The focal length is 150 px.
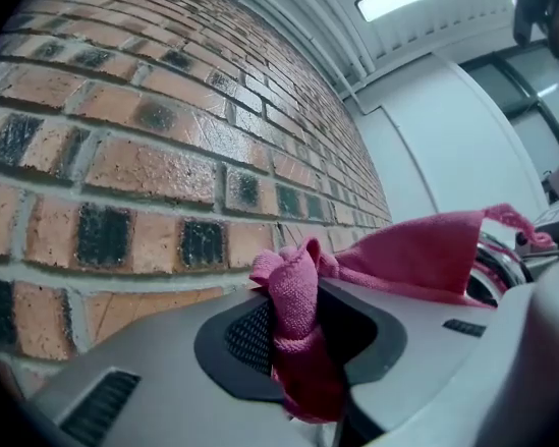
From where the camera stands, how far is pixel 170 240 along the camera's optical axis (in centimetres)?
11.1

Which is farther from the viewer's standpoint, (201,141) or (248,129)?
(248,129)

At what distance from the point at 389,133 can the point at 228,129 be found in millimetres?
1672

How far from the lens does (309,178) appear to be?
0.283 meters

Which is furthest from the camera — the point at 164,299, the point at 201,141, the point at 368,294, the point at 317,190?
the point at 317,190

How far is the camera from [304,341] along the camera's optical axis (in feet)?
0.268

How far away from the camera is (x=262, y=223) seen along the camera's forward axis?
181mm

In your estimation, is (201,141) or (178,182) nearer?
(178,182)

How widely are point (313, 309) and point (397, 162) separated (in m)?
1.584

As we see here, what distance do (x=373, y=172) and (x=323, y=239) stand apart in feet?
3.651

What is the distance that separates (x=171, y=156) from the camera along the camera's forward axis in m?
0.121

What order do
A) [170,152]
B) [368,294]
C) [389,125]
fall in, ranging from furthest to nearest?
[389,125], [170,152], [368,294]

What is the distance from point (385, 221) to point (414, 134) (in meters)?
1.002

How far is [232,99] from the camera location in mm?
188

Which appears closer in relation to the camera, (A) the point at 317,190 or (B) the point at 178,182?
(B) the point at 178,182

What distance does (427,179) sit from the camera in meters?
0.918

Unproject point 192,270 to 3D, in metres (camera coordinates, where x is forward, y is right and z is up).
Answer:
(0.118, -0.071, -0.039)

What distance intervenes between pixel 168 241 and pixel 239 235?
6.7 cm

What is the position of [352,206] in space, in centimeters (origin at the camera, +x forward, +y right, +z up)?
(42.8, 22.0, 5.0)

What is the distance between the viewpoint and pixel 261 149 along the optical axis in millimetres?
208

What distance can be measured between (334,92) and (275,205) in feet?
5.453

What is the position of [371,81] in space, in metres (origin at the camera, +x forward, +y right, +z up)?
(1.143, 1.025, 1.617)

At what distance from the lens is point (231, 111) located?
0.600ft
